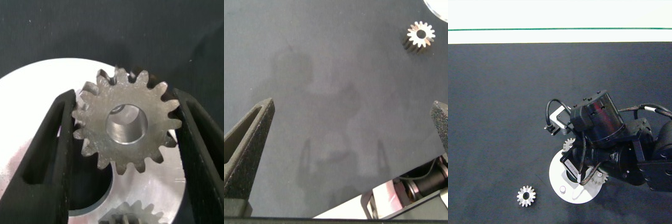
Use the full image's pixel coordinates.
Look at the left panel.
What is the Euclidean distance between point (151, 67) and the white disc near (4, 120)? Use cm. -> 9.0 cm
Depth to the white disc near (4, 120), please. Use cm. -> 15.6 cm
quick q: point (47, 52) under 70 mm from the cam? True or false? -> False
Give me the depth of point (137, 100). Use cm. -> 10.2 cm
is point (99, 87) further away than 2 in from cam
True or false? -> True
